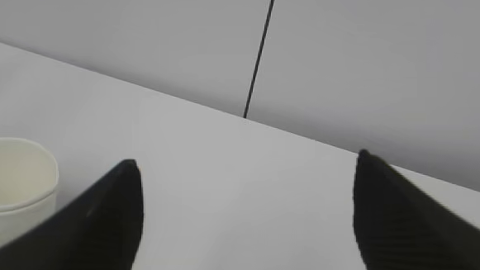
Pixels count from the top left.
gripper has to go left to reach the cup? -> Yes.
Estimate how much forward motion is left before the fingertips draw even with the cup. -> Roughly 6.9 inches.
